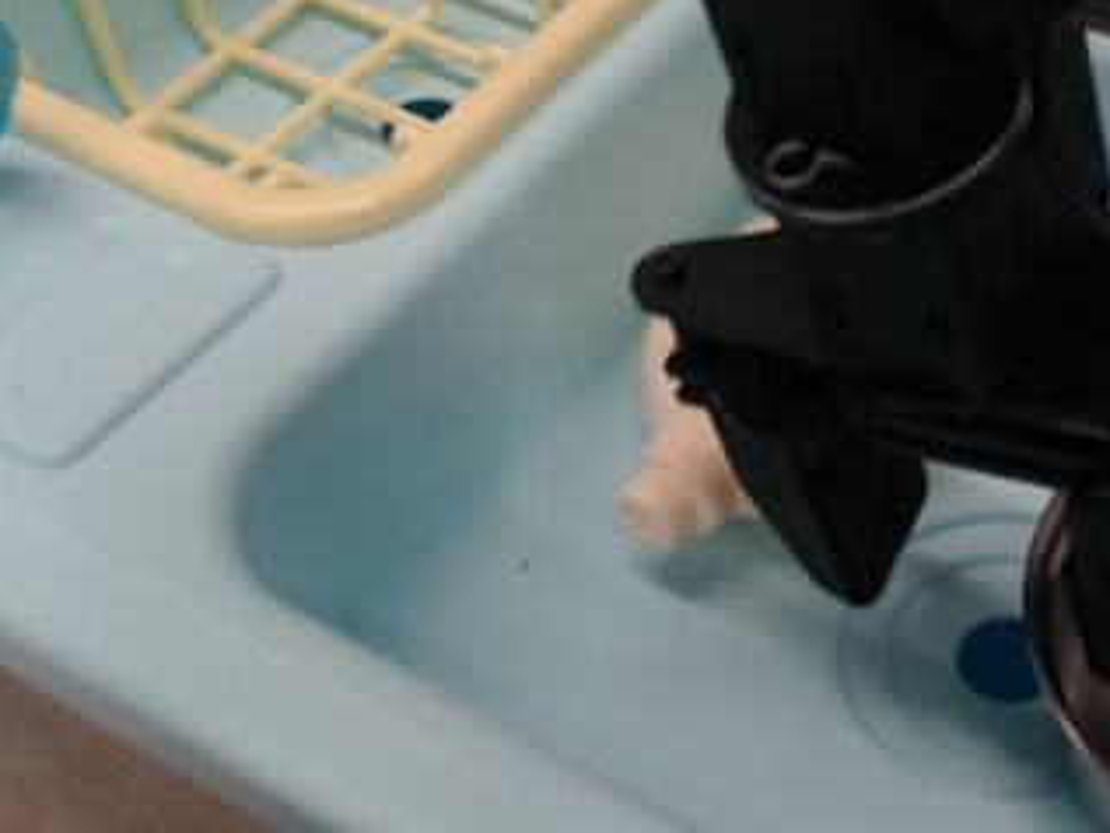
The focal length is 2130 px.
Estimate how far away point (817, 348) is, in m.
0.307
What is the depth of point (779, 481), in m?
0.329
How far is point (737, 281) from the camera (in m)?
0.320
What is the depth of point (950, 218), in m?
0.269
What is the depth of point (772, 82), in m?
0.263
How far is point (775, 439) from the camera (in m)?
0.321
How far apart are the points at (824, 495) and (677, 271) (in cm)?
4.3
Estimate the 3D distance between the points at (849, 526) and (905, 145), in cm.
10.3
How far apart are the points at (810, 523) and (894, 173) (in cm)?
9.1
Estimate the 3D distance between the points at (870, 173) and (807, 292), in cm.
3.4
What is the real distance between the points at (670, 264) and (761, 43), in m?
0.074
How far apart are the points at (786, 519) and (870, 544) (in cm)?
2.1
